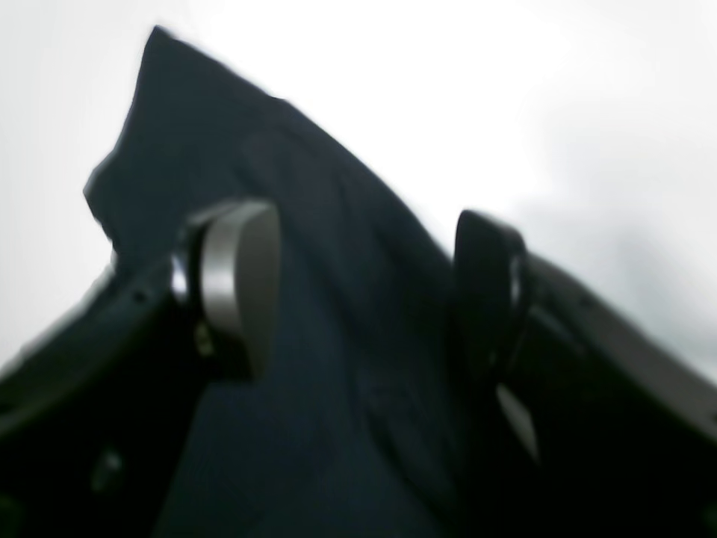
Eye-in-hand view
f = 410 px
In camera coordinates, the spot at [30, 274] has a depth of 468 mm.
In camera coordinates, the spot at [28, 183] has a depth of 479 mm.
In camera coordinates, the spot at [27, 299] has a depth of 470 mm.
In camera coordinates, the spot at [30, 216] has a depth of 474 mm.
